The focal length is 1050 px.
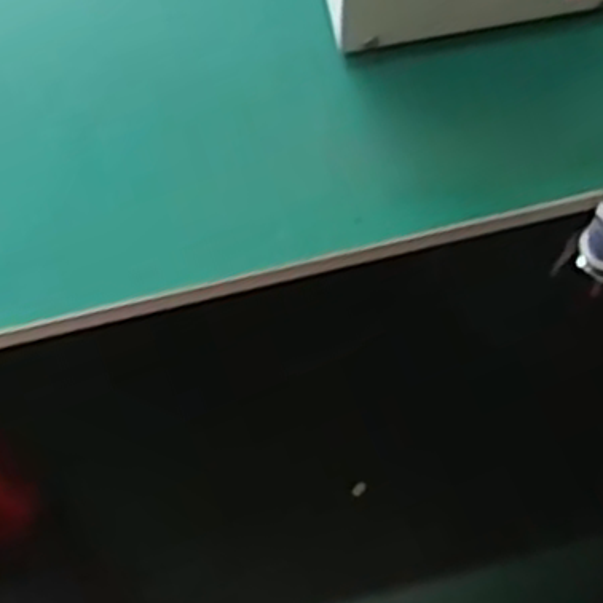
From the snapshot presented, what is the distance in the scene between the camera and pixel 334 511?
118.2 cm

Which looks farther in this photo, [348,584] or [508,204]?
[348,584]

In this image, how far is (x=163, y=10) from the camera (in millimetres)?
556

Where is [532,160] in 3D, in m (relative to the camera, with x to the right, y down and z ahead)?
(0.125, -0.076, 0.569)

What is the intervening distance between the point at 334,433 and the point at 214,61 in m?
0.682

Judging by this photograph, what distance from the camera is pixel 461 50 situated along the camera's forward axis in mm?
548

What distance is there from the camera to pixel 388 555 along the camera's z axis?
117.0 cm

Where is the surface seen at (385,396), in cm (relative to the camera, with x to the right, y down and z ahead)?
(8.9, 10.2, 112.1)

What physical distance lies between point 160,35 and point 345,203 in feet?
0.430

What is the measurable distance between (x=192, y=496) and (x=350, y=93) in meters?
0.728

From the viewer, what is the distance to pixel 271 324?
113.9 cm

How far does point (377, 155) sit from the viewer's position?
0.557m

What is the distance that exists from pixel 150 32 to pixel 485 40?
17.5 cm

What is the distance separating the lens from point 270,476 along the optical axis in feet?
3.873

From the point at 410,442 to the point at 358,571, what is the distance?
0.552ft

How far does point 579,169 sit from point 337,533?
0.705 m

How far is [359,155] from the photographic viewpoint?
55.5 cm

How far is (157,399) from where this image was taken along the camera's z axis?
3.817 ft

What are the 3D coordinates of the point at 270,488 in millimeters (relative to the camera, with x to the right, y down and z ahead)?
(-35, 212, 1185)

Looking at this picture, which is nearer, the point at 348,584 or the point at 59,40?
the point at 59,40
